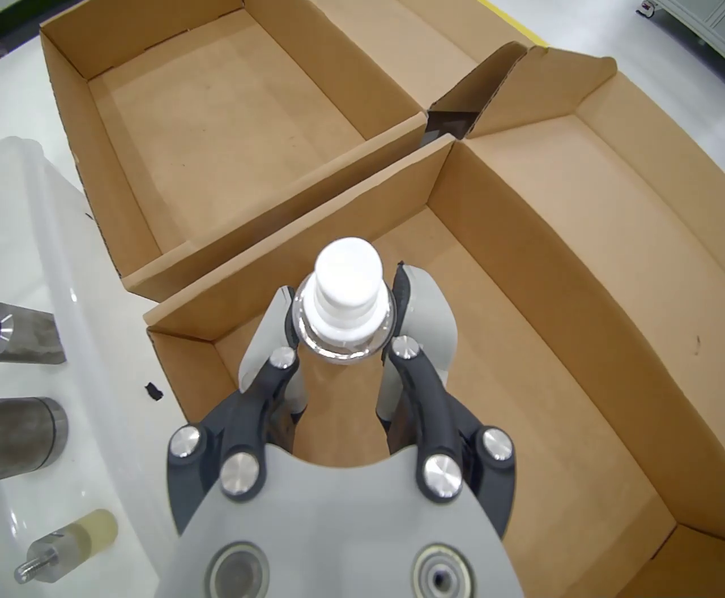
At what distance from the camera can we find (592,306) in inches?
5.84

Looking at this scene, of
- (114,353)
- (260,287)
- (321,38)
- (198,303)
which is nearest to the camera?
(114,353)

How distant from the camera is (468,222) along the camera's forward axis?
19.6 cm

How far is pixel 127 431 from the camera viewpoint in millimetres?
96

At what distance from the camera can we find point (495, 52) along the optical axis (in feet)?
0.474

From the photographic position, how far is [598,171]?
203 millimetres

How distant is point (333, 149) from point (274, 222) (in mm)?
117

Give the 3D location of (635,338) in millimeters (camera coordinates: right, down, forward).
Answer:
(155, 29, 135)

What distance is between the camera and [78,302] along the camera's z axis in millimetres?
109

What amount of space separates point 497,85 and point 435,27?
25.0 cm

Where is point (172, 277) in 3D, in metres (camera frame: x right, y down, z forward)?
(-0.101, -0.005, 0.150)

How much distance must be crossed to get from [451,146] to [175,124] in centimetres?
25.4

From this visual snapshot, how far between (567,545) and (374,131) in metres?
0.332

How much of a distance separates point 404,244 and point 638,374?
0.168 m

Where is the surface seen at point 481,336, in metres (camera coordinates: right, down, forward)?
(0.093, 0.036, 0.194)

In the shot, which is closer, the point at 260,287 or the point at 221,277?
the point at 221,277

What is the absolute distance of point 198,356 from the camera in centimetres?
16.5

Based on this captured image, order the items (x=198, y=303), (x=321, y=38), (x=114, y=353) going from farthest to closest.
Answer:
(x=321, y=38) → (x=198, y=303) → (x=114, y=353)

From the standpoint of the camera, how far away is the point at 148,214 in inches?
8.72

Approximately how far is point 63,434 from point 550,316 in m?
0.352

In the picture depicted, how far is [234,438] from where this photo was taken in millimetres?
64

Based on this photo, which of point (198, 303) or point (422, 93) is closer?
point (198, 303)
